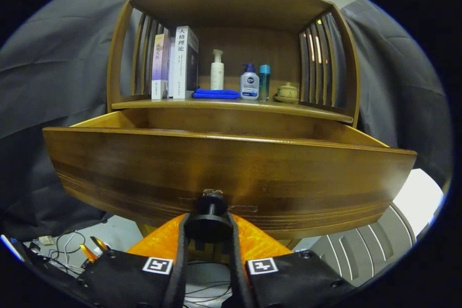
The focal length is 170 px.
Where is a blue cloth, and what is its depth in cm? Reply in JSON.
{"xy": [216, 94], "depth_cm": 44.2}
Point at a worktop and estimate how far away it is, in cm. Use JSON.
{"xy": [234, 106], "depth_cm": 28.3}
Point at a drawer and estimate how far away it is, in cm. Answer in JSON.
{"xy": [228, 174], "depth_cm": 13.9}
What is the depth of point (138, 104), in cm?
30.5
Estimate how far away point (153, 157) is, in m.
0.141
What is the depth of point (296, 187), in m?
0.138
